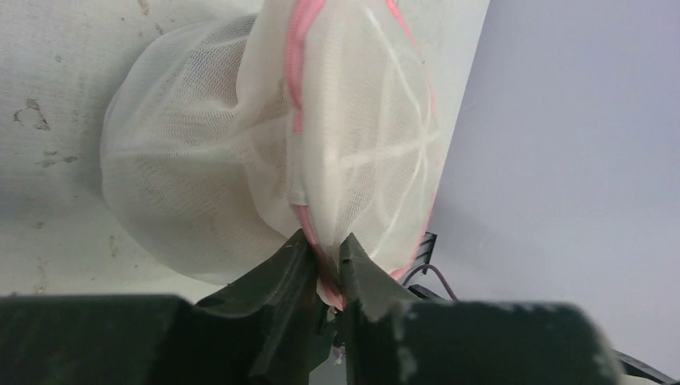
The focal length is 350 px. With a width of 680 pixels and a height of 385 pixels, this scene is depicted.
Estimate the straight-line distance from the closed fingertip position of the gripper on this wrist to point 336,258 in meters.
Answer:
0.027

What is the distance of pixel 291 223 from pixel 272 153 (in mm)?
30

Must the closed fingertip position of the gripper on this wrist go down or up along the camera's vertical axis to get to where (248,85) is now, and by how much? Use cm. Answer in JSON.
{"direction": "up", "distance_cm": 6.2}

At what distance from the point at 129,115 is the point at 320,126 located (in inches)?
3.82

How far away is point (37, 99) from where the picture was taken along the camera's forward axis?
15.2cm

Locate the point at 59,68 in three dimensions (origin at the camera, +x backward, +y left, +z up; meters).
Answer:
(-0.155, 0.126, 0.058)

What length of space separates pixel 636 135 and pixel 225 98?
67.7cm

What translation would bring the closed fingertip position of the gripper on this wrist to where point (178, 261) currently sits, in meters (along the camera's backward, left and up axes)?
(-0.021, 0.074, -0.015)

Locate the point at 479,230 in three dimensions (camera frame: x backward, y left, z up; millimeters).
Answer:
(-697, -284, -68)

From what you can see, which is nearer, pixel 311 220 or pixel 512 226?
pixel 311 220

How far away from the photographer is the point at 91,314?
0.032 metres

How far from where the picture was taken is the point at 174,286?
0.242 metres

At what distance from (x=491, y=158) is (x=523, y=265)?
8.37 inches

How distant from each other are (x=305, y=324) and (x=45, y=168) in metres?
0.147

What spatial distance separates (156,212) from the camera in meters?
0.155

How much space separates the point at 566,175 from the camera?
612 mm

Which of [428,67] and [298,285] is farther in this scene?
[428,67]

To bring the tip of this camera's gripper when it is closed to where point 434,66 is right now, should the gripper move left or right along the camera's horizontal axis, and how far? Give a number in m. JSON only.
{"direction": "right", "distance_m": 0.144}

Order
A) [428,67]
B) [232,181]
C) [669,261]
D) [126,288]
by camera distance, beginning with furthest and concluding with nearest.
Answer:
[669,261] > [428,67] > [126,288] > [232,181]

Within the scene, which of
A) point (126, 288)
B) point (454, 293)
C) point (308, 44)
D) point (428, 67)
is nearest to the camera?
point (308, 44)

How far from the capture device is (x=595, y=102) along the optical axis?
1.917ft

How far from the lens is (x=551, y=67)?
61.7 cm

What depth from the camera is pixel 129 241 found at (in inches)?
8.08

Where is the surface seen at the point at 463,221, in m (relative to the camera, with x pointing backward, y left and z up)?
(-0.712, -0.258, -0.051)

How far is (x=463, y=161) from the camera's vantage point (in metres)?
0.704

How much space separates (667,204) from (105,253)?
0.737 metres

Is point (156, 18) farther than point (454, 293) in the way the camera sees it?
No
